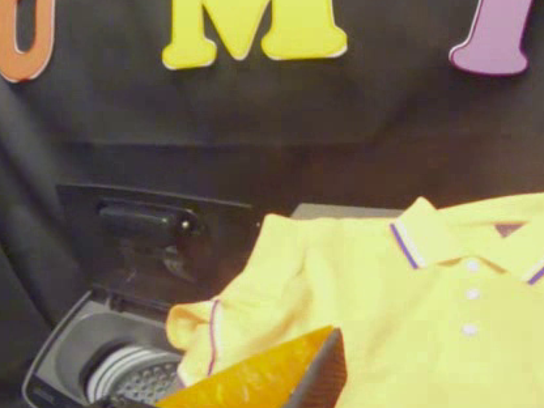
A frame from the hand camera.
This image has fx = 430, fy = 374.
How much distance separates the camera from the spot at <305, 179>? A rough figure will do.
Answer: around 807 millimetres
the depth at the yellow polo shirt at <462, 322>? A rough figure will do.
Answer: around 266 millimetres
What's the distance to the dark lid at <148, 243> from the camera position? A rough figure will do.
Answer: around 597 millimetres
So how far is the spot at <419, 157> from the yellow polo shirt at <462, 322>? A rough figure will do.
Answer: around 517 millimetres
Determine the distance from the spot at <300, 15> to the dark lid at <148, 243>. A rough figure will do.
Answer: around 480 millimetres
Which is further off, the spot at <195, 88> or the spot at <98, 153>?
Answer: the spot at <98, 153>
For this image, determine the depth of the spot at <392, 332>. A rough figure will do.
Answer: around 276 millimetres
